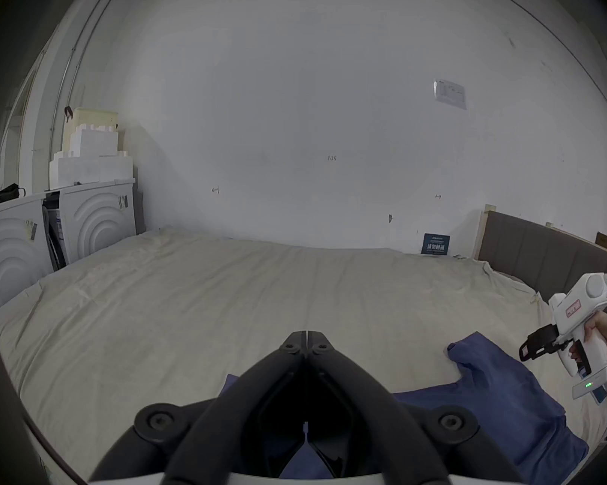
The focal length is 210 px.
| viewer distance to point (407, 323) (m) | 0.48 |
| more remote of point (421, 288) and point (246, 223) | point (246, 223) |
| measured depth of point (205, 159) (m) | 1.08 |
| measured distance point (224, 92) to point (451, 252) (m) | 1.62 |
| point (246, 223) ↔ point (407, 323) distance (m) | 0.95 |
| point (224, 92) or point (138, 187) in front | point (224, 92) |
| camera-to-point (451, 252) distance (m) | 1.06 |
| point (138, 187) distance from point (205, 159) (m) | 0.62 |
